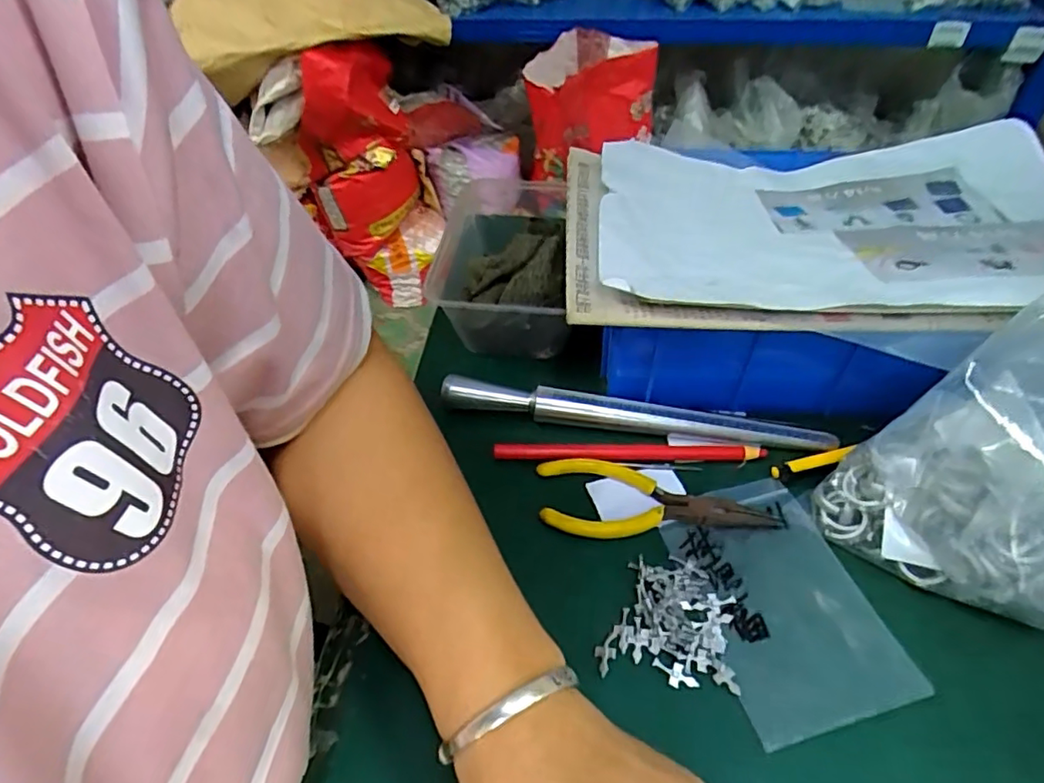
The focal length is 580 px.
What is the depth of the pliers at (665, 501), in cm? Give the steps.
Edges: (540, 517), (779, 517)
Physical size parallel to the image plane: about 13.5 cm
Size in the image = 779 - 540 = 239 px
Distance = focal length * physical size / size in the image = 580 * 13.5 / 239 = 32.8 cm
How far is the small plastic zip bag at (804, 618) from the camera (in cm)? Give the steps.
Edges: (732, 487), (851, 724)
Physical size parallel to the image plane: about 13.4 cm
Size in the image = sqrt((851 - 732)^2 + (724 - 487)^2) = 265 px
Distance = focal length * physical size / size in the image = 580 * 13.4 / 265 = 29.3 cm
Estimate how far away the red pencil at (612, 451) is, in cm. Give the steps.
Edges: (493, 453), (766, 453)
Physical size parallel to the image plane: about 16.6 cm
Size in the image = 766 - 493 = 273 px
Distance = focal length * physical size / size in the image = 580 * 16.6 / 273 = 35.3 cm
